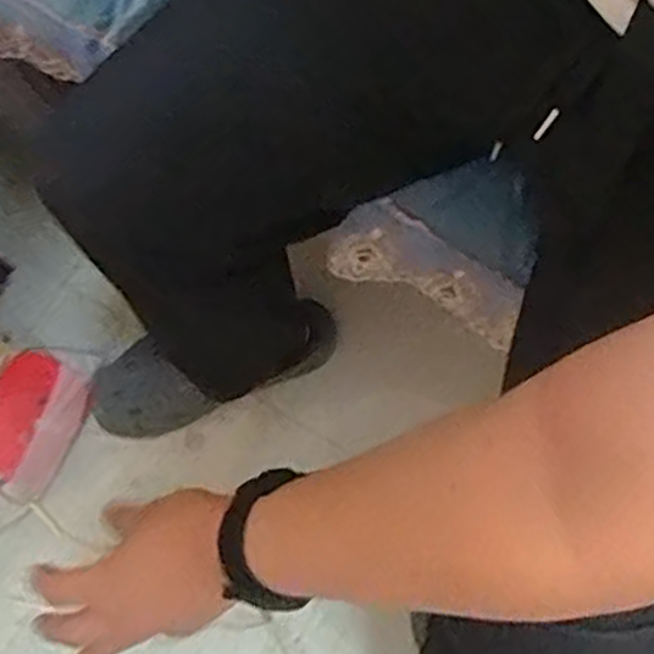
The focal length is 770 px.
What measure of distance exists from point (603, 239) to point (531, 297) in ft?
0.203

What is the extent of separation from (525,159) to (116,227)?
1.555 feet

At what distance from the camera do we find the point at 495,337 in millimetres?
664

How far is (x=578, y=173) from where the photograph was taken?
497 millimetres

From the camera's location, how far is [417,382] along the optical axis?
91.3cm

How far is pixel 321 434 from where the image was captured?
3.070ft

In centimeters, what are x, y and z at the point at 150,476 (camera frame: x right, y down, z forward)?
(-19.0, 15.6, 94.7)

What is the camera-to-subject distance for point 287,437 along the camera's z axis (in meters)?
0.943

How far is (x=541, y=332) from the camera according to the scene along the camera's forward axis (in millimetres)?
501

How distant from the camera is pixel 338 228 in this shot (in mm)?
588

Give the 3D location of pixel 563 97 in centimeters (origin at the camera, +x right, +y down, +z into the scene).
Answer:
(16.4, -15.9, 49.6)

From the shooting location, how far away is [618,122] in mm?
482

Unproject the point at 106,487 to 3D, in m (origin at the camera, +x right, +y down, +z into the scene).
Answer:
(-0.235, 0.165, 0.941)

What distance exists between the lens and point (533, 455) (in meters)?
0.304
